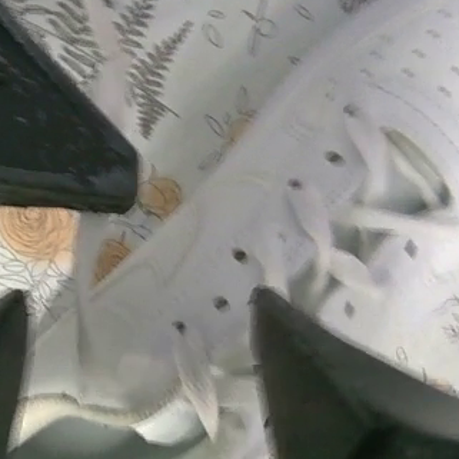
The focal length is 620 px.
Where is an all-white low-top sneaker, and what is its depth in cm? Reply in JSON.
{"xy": [416, 136], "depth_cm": 17.2}
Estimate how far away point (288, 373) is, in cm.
11.3
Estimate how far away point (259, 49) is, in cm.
24.3
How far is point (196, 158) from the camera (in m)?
0.256
